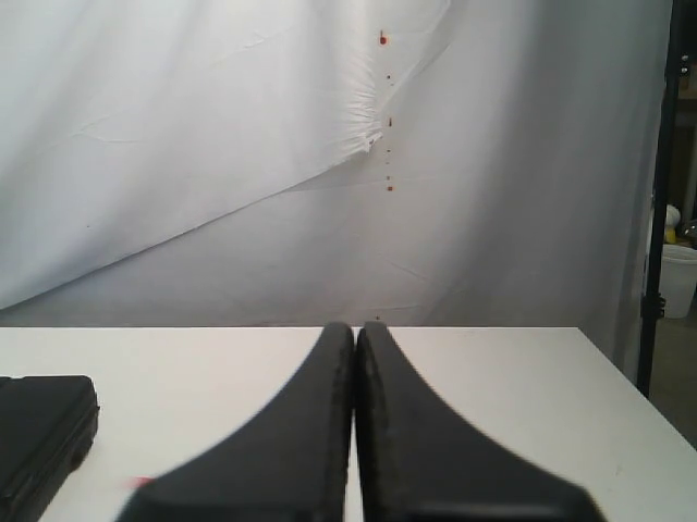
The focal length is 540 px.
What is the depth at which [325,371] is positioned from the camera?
9.2 cm

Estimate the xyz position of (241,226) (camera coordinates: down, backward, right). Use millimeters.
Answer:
(-22, -943, -187)

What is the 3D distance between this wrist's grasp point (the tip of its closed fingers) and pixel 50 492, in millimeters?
351

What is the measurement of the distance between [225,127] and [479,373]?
1.848 ft

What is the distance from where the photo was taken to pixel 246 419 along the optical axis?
1.682ft

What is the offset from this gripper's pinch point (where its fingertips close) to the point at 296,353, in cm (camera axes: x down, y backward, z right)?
(10.3, -52.0, -6.2)

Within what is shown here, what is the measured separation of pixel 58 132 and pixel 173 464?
649 mm

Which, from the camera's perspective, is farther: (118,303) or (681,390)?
(681,390)

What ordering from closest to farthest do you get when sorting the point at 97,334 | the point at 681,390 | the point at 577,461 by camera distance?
the point at 577,461
the point at 97,334
the point at 681,390

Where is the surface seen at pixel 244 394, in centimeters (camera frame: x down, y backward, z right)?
(16.0, -55.5, -10.6)

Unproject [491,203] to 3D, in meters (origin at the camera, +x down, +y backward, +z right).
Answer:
(-0.063, -0.948, 0.254)

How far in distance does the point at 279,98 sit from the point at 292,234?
0.233m

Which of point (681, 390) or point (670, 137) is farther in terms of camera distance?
point (681, 390)

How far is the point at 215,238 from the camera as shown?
94.8 centimetres

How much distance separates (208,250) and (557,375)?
611 mm

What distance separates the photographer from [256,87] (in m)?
0.871

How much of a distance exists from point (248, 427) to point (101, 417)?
0.516 metres

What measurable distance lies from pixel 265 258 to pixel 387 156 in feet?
0.925

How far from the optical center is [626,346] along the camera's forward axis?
1.022 m

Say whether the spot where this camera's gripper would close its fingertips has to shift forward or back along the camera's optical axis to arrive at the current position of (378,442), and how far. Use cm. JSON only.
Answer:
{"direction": "back", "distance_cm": 4.9}

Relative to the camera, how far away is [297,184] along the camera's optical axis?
3.035ft

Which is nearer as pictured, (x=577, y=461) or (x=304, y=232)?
(x=577, y=461)

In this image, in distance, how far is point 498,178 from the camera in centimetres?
93.7

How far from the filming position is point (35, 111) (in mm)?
868

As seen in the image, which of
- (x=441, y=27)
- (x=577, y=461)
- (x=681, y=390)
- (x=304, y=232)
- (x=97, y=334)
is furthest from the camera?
(x=681, y=390)

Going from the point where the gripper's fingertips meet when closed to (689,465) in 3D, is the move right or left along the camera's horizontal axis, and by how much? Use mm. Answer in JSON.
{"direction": "right", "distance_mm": 286}

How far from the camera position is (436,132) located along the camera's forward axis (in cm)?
91.3
